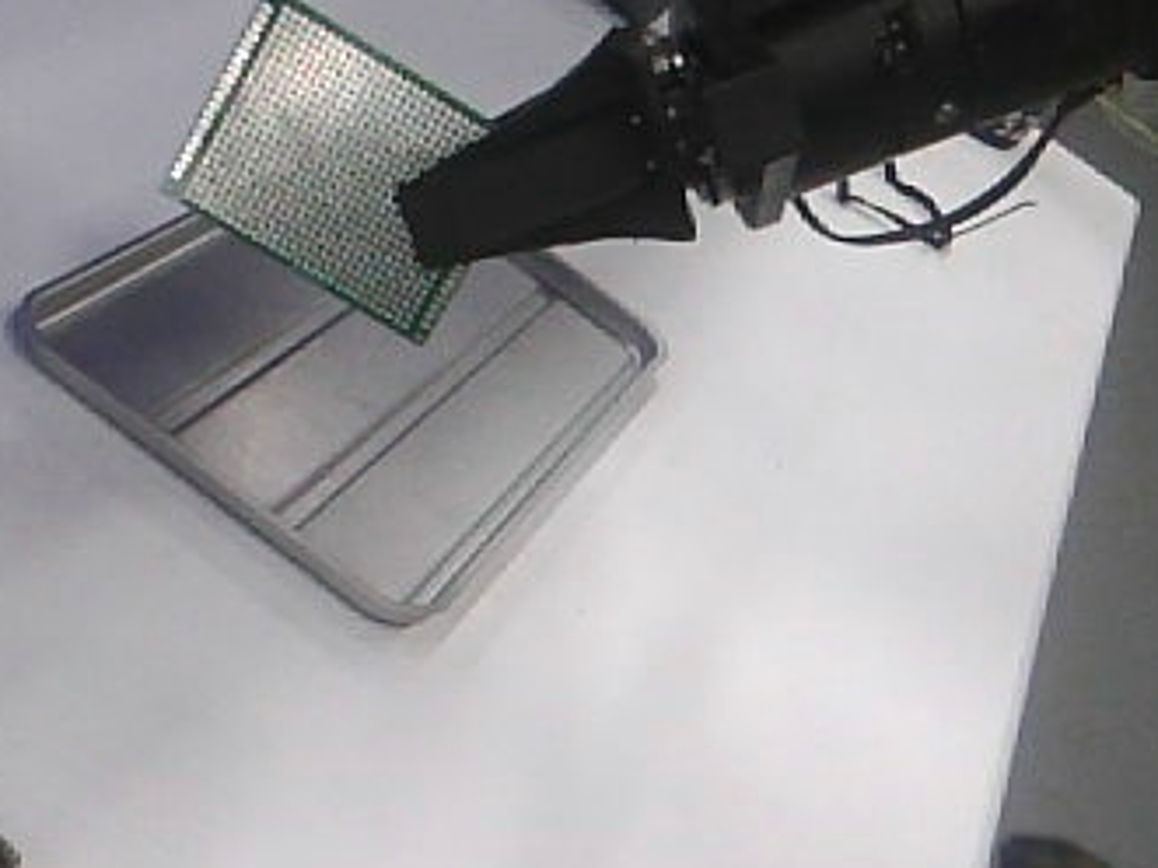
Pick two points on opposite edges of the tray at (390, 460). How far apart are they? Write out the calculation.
Real size ≈ 14.7 cm
Edges: (175, 221), (544, 499)
Size in pixels = √((544 − 175)² + (499 − 221)²) = 462 px
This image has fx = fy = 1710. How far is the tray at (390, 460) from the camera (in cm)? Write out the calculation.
Distance from the camera = focal length × real size ÷ size in pixels = 1710 × 14.7 ÷ 462 = 54.4 cm
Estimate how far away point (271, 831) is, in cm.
40.2
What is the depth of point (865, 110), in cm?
41.5
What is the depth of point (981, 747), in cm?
58.1
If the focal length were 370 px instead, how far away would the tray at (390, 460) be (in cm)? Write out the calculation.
Distance from the camera = focal length × real size ÷ size in pixels = 370 × 14.7 ÷ 462 = 11.8 cm
